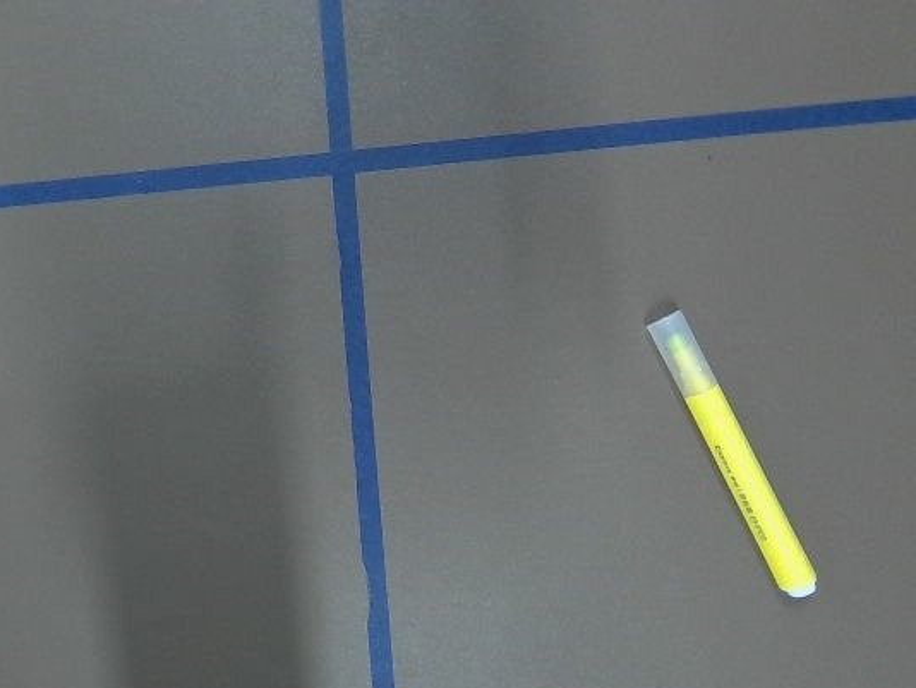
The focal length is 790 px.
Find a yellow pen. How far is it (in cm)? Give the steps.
Position in the image: (673, 338)
Edges: (664, 318), (805, 597)
Size in pixels = sqrt((805 - 664)^2 + (597 - 318)^2) = 313 px
Real size ≈ 13.5 cm
Distance = focal length * real size / size in pixels = 790 * 13.5 / 313 = 34.1 cm
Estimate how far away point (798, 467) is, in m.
0.350
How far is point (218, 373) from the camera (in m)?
0.362
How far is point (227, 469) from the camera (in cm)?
36.4
